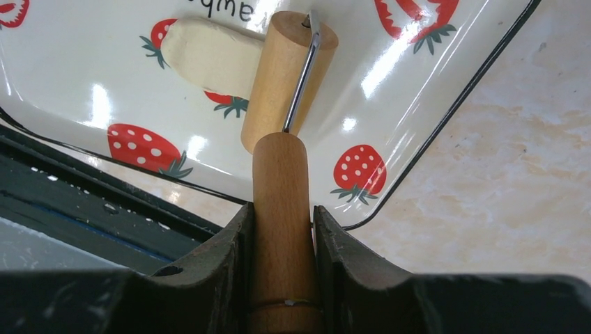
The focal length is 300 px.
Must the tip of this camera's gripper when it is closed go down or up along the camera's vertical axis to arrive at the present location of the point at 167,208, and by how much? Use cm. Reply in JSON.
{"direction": "down", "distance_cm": 2.4}

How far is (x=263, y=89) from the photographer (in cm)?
17.8

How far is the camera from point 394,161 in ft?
0.840

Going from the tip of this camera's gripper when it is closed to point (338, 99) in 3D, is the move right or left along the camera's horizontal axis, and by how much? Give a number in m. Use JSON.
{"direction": "right", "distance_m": 0.036}

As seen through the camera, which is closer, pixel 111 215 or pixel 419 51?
pixel 419 51

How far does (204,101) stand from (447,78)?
181 mm

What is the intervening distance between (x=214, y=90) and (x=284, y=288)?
174mm

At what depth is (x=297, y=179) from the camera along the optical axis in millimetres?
138

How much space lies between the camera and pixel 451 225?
0.298 metres

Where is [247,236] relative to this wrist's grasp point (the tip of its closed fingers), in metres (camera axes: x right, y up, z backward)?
(-0.012, -0.002, 0.049)

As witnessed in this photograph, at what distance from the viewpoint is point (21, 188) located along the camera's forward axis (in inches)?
13.14

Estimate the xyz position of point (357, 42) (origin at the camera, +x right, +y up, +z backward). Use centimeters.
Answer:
(4.1, 8.4, -19.9)

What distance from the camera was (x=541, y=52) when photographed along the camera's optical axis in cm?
19.3

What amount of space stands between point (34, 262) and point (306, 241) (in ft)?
1.635

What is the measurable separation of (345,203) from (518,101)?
0.160 meters

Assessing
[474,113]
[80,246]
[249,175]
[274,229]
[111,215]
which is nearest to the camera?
[274,229]

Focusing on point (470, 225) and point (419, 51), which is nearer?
point (419, 51)

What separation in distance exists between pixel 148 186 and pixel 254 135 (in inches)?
6.83

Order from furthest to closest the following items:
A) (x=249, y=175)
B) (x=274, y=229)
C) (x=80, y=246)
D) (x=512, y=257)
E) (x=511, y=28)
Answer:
1. (x=80, y=246)
2. (x=512, y=257)
3. (x=249, y=175)
4. (x=511, y=28)
5. (x=274, y=229)

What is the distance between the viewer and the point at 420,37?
0.193m

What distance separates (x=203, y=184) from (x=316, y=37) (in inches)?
7.58

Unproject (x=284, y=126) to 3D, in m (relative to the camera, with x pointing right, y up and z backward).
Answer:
(-0.007, 0.025, -0.177)

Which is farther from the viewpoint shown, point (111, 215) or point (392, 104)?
point (111, 215)

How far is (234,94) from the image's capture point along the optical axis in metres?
0.230

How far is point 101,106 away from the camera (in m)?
0.255

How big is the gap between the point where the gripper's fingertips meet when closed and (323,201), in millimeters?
148

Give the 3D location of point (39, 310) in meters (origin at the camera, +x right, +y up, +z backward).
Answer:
(-0.027, -0.015, -0.031)
